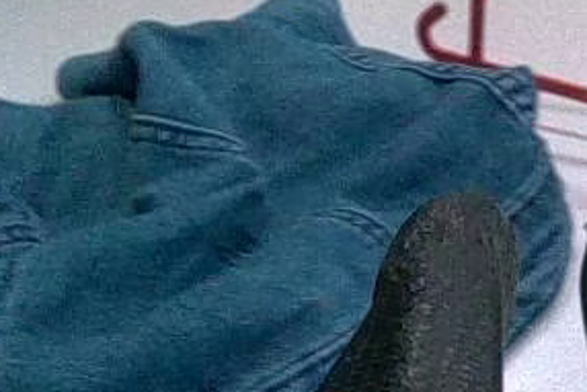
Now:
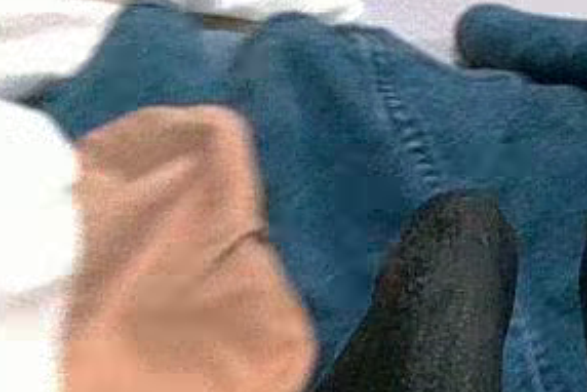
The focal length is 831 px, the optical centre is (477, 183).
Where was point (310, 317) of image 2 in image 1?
out of view
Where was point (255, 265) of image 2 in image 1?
out of view
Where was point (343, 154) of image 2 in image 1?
out of view
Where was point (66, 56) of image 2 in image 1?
out of view
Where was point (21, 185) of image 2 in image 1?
out of view
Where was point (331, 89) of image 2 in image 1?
out of view
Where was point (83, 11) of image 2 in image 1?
out of view
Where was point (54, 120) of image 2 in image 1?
out of view
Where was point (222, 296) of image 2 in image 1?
out of view
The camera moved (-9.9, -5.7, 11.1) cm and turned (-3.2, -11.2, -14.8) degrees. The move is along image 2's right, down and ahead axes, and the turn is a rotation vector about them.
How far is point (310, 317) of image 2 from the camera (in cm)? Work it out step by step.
Match in image 1: out of view, so can't triangulate
Depth ≈ 17.3 cm
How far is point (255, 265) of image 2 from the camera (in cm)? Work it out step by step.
Match in image 1: out of view, so can't triangulate
Depth ≈ 16.8 cm
